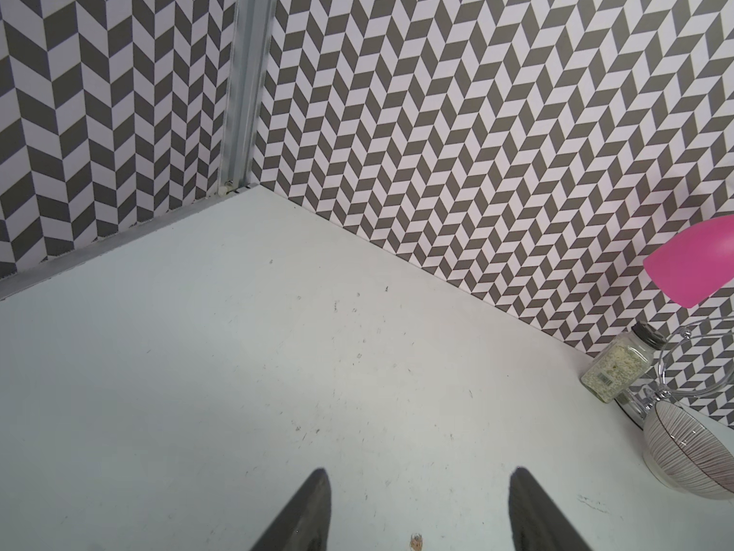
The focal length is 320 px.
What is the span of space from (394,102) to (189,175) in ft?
1.004

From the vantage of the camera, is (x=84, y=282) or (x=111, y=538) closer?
(x=111, y=538)

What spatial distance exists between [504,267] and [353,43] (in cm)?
37.7

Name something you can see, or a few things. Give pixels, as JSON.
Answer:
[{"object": "ribbed glass bowl", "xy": [695, 455]}]

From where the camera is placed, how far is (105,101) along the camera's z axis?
354 millimetres

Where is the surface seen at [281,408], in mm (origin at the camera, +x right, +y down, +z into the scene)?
(-66, 100, 260)

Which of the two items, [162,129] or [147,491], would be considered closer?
[147,491]

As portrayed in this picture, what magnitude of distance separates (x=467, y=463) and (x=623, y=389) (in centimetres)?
30.2

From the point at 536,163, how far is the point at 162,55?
0.465 m

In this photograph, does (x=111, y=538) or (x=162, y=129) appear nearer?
(x=111, y=538)

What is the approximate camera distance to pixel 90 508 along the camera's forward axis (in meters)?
0.184

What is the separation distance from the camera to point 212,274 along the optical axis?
0.356 metres

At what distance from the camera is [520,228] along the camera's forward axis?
0.494 meters

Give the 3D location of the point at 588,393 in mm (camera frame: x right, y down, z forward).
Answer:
(332, 164, 429)

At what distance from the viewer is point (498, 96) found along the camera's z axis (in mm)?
435

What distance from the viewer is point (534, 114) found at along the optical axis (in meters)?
0.431

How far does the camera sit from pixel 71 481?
0.629 ft

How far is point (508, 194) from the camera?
18.88 inches
